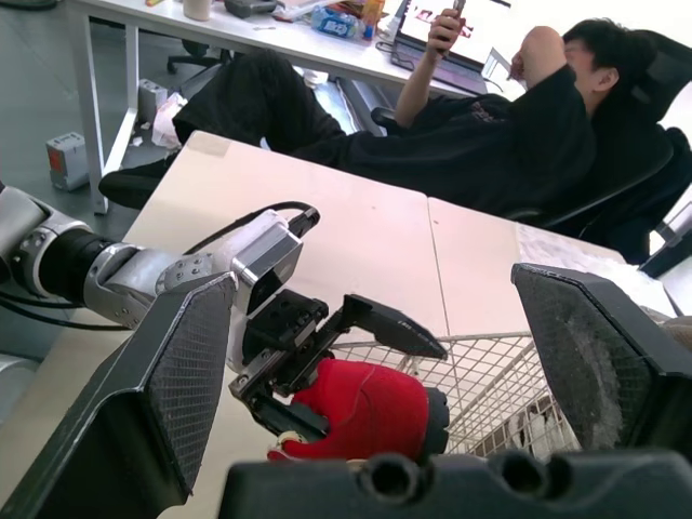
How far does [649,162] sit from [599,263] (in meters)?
0.307

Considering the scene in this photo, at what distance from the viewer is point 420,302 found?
0.535 meters

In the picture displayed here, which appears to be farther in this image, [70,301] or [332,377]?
[70,301]

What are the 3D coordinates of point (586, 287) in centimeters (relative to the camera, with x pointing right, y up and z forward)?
(4.4, -0.5, 7.6)

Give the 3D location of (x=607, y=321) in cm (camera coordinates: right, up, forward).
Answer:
(4.3, -1.1, 6.8)

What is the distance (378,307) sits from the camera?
260 mm

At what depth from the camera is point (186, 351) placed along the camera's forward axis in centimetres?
7.5

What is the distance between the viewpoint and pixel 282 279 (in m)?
0.248

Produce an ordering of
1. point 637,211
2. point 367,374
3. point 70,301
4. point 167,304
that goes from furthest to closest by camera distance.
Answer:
point 637,211 → point 70,301 → point 367,374 → point 167,304

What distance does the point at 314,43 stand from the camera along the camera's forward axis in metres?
1.202

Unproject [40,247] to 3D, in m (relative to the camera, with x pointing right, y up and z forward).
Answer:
(-0.235, 0.008, 0.322)

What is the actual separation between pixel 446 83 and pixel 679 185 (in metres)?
0.692

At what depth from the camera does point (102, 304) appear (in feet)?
1.029

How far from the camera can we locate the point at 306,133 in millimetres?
1107

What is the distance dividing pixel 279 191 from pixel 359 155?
1.516ft

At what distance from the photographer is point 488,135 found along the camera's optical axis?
36.75 inches

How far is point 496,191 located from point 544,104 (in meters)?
0.204

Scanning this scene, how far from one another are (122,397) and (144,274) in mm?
270

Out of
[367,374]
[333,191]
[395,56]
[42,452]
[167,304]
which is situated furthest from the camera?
[395,56]

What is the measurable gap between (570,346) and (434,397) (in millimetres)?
154

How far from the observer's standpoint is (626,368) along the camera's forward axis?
0.065 m

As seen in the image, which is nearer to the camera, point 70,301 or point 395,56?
point 70,301

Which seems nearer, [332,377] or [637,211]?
[332,377]
